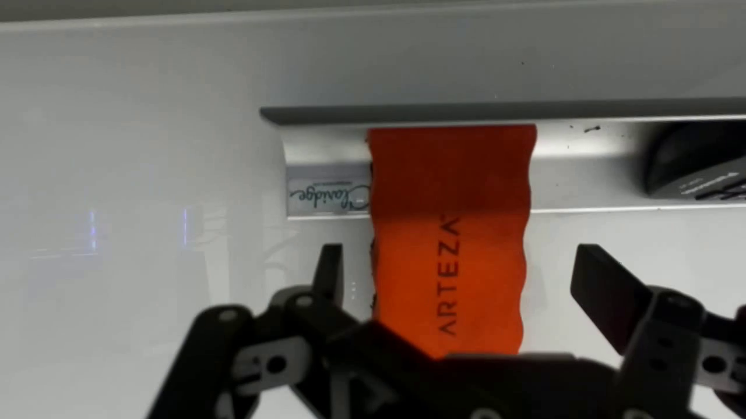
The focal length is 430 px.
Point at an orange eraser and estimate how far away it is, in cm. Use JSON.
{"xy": [449, 262], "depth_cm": 14.7}
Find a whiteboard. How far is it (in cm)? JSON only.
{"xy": [146, 134], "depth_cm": 19.4}
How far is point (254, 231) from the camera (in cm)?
19.9
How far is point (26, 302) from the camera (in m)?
0.20
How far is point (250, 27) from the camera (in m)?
0.19
